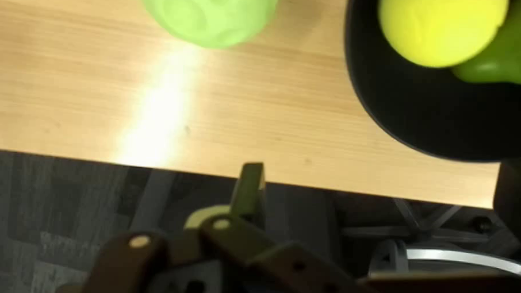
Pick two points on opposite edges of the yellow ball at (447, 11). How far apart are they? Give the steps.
Physical size: about 5.5 cm
Edge pixels: (378, 11), (506, 11)
Size in pixels = 506 - 378 = 128 px
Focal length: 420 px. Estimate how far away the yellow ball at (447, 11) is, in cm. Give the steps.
Distance from the camera = focal length * physical size / size in pixels = 420 * 5.5 / 128 = 18.0 cm
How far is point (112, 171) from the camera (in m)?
1.522
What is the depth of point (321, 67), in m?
0.267
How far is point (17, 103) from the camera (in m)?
0.288
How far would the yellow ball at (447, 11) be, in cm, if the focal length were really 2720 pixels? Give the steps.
Distance from the camera = focal length * physical size / size in pixels = 2720 * 5.5 / 128 = 116.9 cm
